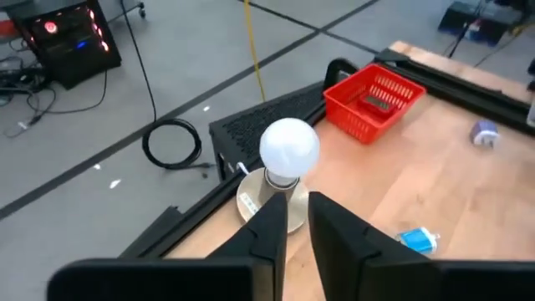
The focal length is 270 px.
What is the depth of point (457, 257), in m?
0.327
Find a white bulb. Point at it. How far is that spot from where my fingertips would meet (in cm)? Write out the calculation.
Where the fingertips would meet: at (294, 200), depth: about 11.0 cm
White bulb: at (288, 139), depth: about 24.1 cm
Forward = object depth - fingertip depth = 24.1 - 11.0 = 13.1 cm
Right of the fingertips: about 0.7 cm
Down from the fingertips: about -3.2 cm
Distance = sqrt(forward^2 + right^2 + down^2) = sqrt(13.1^2 + 0.7^2 + (-3.2)^2) = 13.5 cm
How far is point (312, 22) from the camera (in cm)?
276.9
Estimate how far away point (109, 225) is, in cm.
125.5
